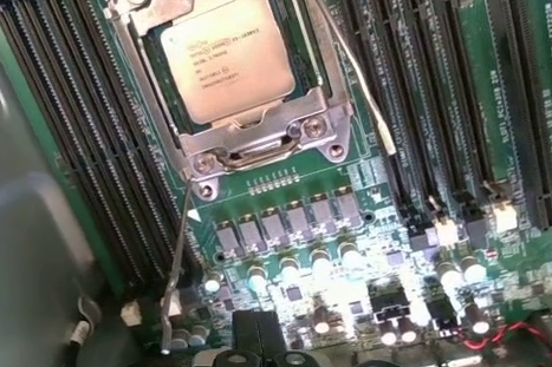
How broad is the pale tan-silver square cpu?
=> 4.3 centimeters
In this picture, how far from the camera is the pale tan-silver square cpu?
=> 17.0 centimeters
